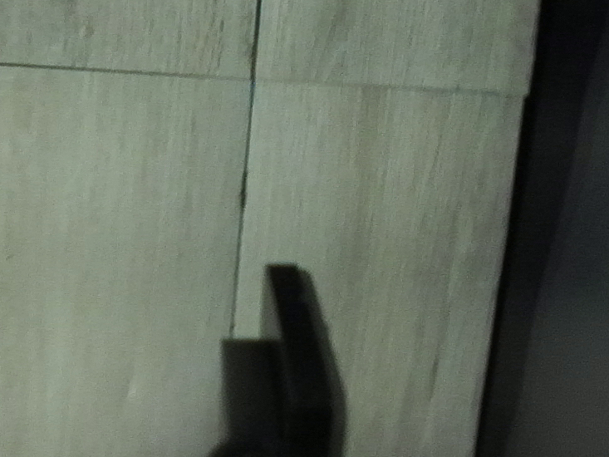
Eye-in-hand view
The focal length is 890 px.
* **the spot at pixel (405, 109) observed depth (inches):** 19.2
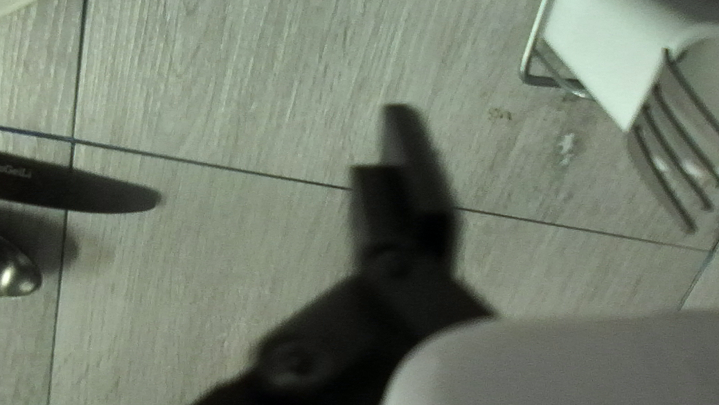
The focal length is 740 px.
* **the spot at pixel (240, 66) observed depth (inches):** 11.9
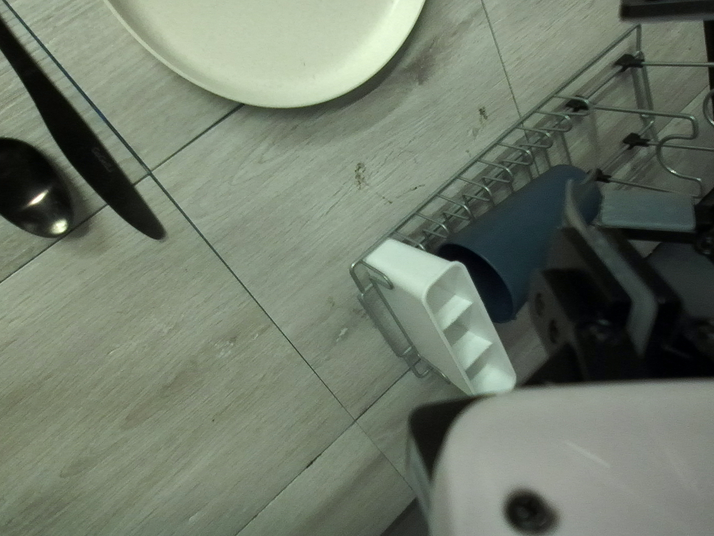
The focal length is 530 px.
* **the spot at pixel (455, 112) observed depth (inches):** 18.8
